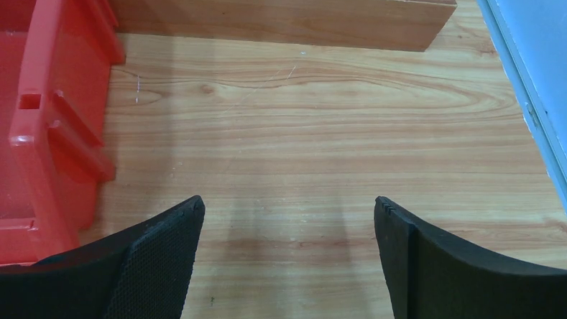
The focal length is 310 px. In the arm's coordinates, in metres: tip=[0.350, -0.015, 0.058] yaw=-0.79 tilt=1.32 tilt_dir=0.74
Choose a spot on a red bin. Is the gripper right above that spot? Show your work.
Red bin: at (60, 45)
Going straight down, the gripper lands at: (280, 228)
Gap right in the picture ≈ -0.112 m
Gap up in the picture ≈ 0.066 m
Picture right, in the arm's axes = (cos(yaw), sin(yaw)) = (cos(-0.79), sin(-0.79)) = (0.704, -0.710)
Picture up, in the arm's axes = (-sin(yaw), cos(yaw)) = (0.710, 0.704)
Move = gap right × picture right + gap up × picture up = -0.112 × (0.704, -0.710) + 0.066 × (0.710, 0.704) = (-0.032, 0.126) m
Target = tip + move = (0.350, -0.015) + (-0.032, 0.126) = (0.318, 0.111) m
Length of the move = √((-0.032)² + 0.126²) = 0.130 m
Lined up (within 0.02 m)? 0.130 ≥ 0.02, so no
